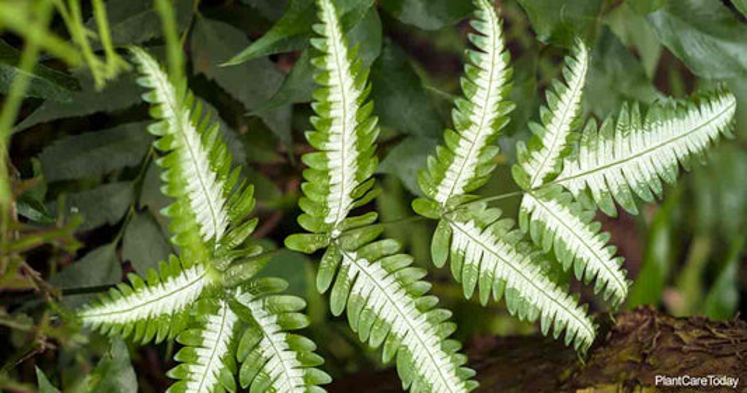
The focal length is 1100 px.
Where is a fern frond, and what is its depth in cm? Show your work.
Location: (194, 169)
Edges: (138, 48), (224, 264)
Size in pixels = sqrt((224 - 138)^2 + (264 - 48)^2) = 232 px
Physical size ≈ 14.2 cm
Distance = focal length * physical size / size in pixels = 1100 * 14.2 / 232 = 67.3 cm
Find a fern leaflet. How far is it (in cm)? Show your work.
Location: (645, 149)
Edges: (568, 188), (735, 103)
Size in pixels = sqrt((735 - 568)^2 + (188 - 103)^2) = 187 px
Physical size ≈ 12.7 cm
Distance = focal length * physical size / size in pixels = 1100 * 12.7 / 187 = 74.7 cm
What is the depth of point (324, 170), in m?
0.696
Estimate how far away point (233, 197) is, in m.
0.708
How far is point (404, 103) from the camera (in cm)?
86.9
